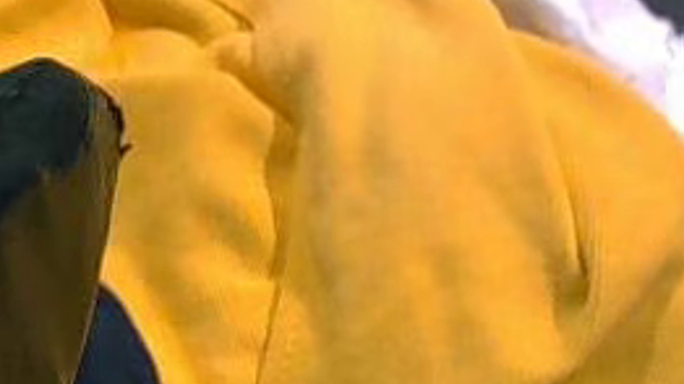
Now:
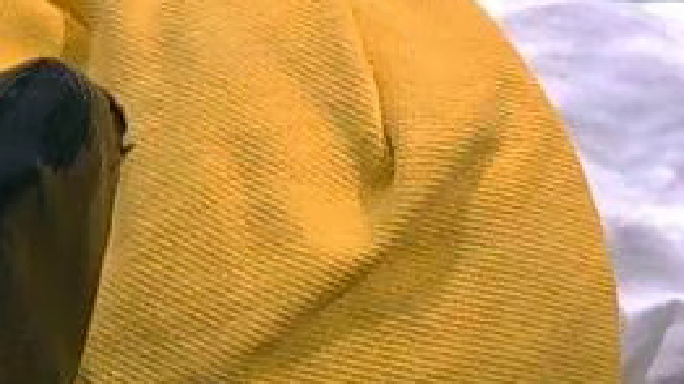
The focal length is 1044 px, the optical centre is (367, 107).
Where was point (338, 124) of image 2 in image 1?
[533, 240]
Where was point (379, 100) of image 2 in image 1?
[573, 217]
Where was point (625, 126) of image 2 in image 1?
out of view
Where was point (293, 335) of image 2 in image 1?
out of view
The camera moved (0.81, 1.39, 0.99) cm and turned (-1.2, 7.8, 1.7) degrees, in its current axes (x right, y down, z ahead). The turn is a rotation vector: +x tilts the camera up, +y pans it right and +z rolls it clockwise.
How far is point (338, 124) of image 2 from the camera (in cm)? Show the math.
In image 1: (533, 240)
Lens distortion: small
Corrected for the turn = (533, 240) rotated by (1.2, -7.8, -1.7) degrees = (393, 213)
Parallax in y = 213 - 124 = 89 px
Pixels from centre = 213 - 107 = 106 px
Depth = (focal length * move down - pixels from centre * move ahead) / parallax = (1044 * 1.39 - 106 * 0.99) / 89 = (1451.16 - 104.94) / 89 = 1346.22 / 89 = 15.1 cm
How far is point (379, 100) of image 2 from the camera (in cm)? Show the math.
In image 1: (573, 217)
Lens distortion: small
Corrected for the turn = (573, 217) rotated by (1.2, -7.8, -1.7) degrees = (431, 189)
Parallax in y = 189 - 100 = 89 px
Pixels from centre = 189 - 107 = 82 px
Depth = (focal length * move down - pixels from centre * move ahead) / parallax = (1044 * 1.39 - 82 * 0.99) / 89 = (1451.16 - 81.18) / 89 = 1369.98 / 89 = 15.4 cm
